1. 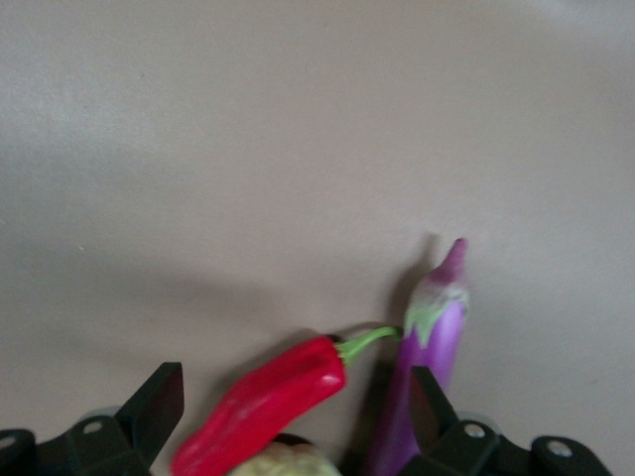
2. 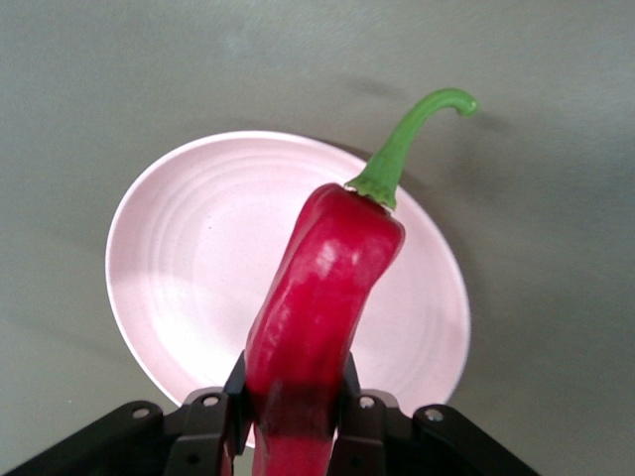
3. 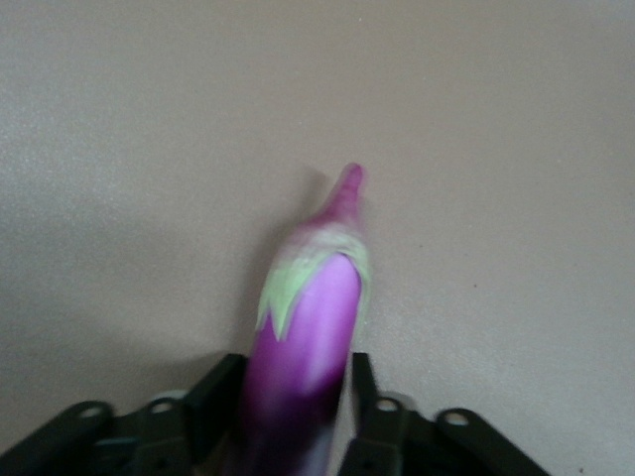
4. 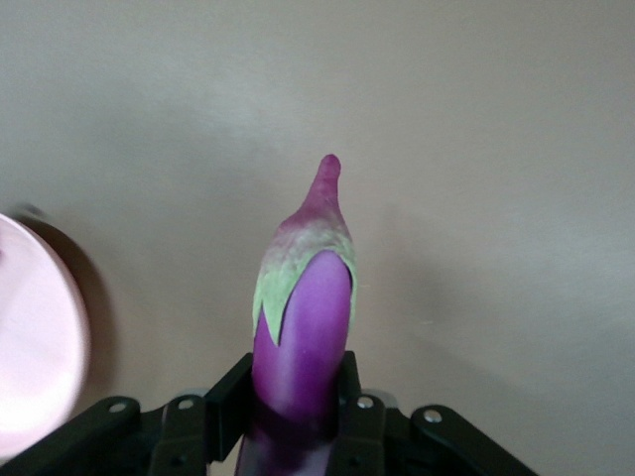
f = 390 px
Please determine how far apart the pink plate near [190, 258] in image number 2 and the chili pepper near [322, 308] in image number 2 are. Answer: Roughly 14 centimetres.
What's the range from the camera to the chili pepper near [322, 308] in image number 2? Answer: Roughly 11 centimetres.
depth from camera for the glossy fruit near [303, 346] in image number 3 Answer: Roughly 13 centimetres.
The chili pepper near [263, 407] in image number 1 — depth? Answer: Roughly 22 centimetres.
